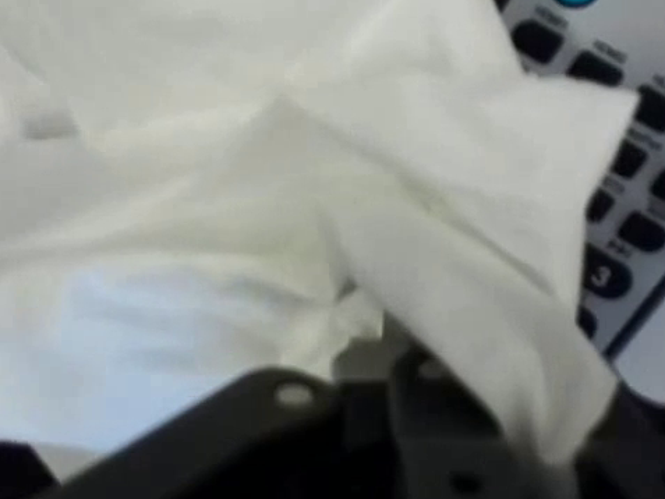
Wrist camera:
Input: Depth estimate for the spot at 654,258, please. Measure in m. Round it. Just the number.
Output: 0.19
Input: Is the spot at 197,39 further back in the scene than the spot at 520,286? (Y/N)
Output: Y
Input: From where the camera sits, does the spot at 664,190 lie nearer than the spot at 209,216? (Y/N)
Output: N
